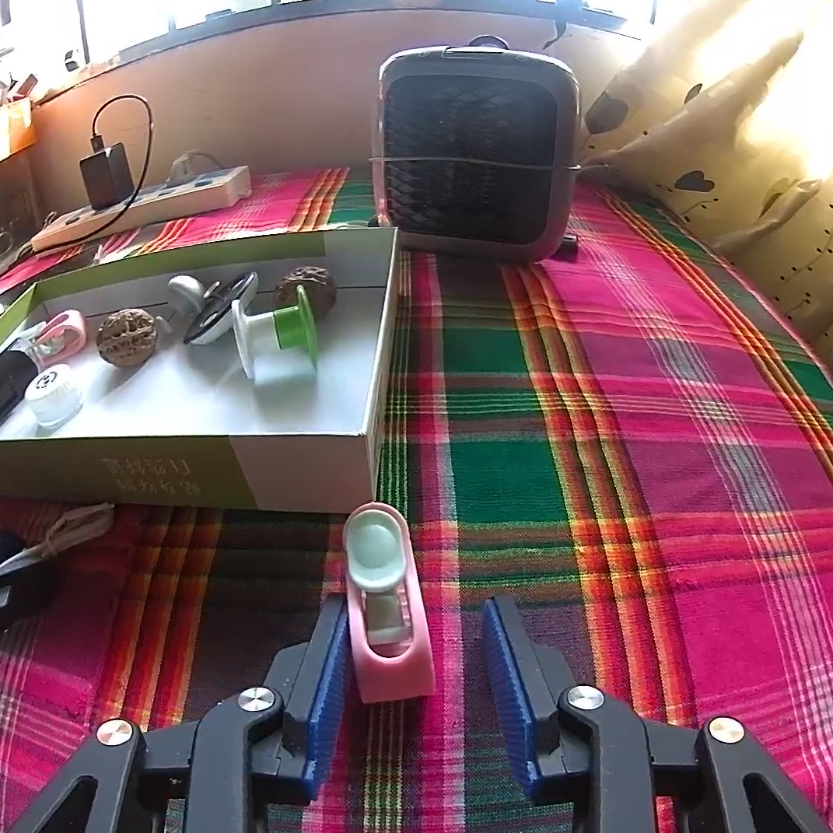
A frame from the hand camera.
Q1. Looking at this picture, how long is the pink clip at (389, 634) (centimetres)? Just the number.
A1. 4.9

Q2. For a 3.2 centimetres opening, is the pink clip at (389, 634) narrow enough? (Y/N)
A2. Y

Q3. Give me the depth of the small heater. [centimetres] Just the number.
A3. 20.0

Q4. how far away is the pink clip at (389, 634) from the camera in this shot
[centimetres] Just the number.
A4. 10.6

